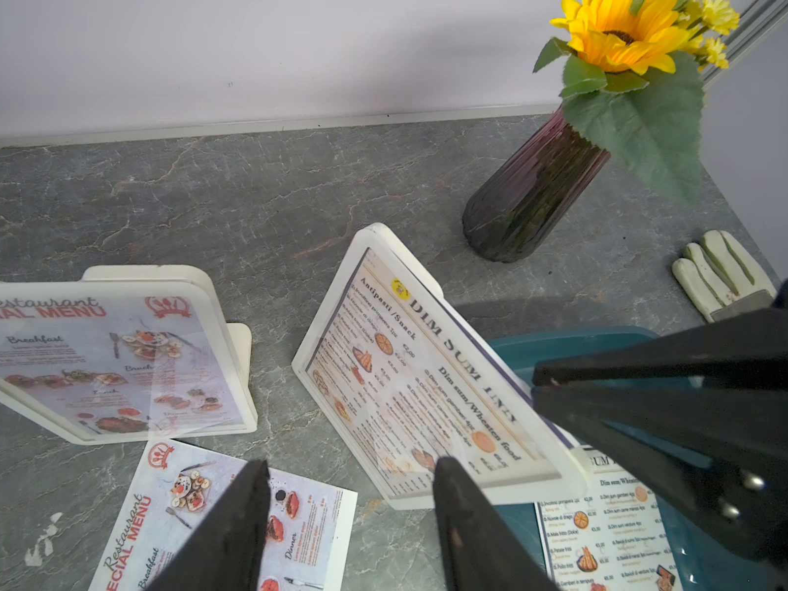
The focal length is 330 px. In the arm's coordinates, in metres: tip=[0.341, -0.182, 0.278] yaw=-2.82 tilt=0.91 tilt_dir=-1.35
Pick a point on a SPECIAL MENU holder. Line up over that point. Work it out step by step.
SPECIAL MENU holder: pixel (73, 358)
Going straight down, the gripper lands at: (311, 463)
Error right in the image ≈ -0.154 m
Error up in the image ≈ 0.057 m
Image right, in the arm's axes = (cos(yaw), sin(yaw)) = (cos(-2.82), sin(-2.82)) = (-0.949, -0.316)
Image up, in the arm's axes = (-sin(yaw), cos(yaw)) = (0.316, -0.949)
Move = error right * image right + error up * image up = -0.154 * (-0.949, -0.316) + 0.057 * (0.316, -0.949) = (0.164, -0.005) m
Target = tip + move = (0.341, -0.182) + (0.164, -0.005) = (0.505, -0.187) m
Length of the move = sqrt(0.164^2 + (-0.005)^2) = 0.164 m
Lined up already (within 0.02 m)? 0.164 >= 0.02, so no
